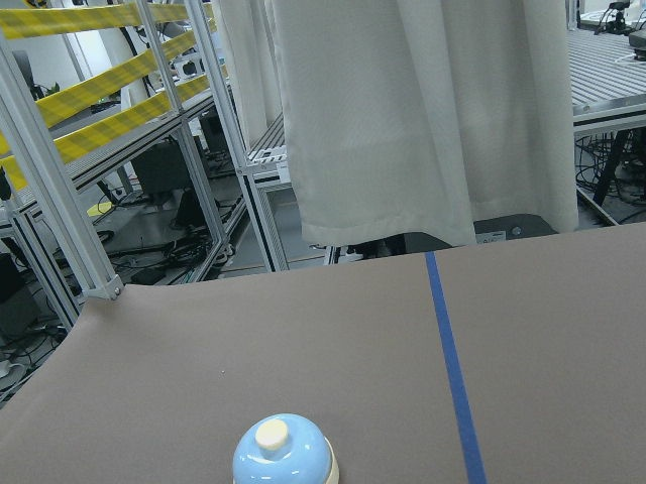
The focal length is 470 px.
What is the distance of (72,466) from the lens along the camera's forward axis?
0.354m

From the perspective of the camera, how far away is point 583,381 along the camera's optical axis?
0.321 meters

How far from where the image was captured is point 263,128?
55.68 inches

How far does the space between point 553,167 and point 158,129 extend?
164.4 cm

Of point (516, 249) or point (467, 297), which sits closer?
point (467, 297)

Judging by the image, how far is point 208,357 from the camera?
0.440 m

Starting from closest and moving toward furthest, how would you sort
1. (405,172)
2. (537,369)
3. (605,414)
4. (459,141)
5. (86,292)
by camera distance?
(605,414) < (537,369) < (86,292) < (459,141) < (405,172)

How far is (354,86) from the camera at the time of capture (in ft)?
3.335

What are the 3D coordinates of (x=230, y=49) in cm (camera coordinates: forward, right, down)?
(118.8, -23.4, -49.3)

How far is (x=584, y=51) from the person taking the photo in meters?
1.477

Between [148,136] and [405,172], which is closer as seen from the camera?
[405,172]

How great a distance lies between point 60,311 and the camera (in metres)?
1.410

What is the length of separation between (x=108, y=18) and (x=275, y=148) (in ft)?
3.765

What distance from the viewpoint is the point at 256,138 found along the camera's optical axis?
134.1 cm

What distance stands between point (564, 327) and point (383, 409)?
0.531ft

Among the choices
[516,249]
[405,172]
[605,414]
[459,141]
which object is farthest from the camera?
[405,172]

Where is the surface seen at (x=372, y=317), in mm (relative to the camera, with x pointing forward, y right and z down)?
(440, 47, 69)

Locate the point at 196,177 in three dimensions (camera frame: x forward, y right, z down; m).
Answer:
(2.420, -0.654, -0.341)

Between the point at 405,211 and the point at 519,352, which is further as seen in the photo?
the point at 405,211

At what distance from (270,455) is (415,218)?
918 millimetres

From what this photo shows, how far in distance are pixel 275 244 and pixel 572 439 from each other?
3.228ft

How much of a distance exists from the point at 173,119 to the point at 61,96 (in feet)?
2.211

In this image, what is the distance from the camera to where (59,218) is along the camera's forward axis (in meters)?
0.523
